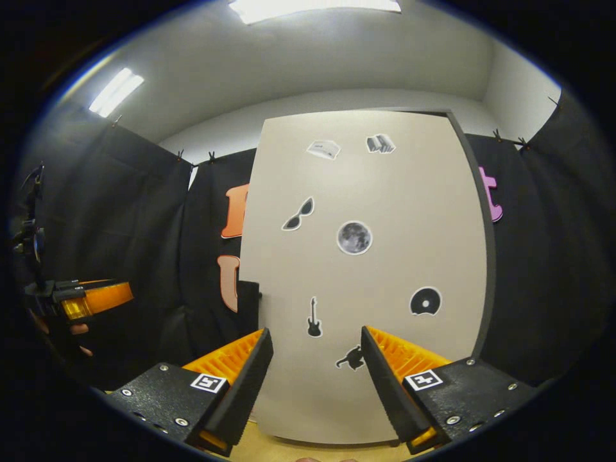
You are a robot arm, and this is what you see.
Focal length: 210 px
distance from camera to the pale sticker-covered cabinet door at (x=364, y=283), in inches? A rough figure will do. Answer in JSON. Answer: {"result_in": 10}
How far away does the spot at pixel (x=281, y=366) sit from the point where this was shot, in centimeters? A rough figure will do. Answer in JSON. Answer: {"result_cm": 24}
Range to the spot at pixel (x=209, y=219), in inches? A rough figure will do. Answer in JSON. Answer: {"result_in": 30}
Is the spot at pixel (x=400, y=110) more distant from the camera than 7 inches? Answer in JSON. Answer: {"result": true}
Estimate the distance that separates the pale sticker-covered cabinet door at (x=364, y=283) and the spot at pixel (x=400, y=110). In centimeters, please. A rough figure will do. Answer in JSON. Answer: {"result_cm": 42}
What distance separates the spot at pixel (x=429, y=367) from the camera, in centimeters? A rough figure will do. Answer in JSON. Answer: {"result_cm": 7}
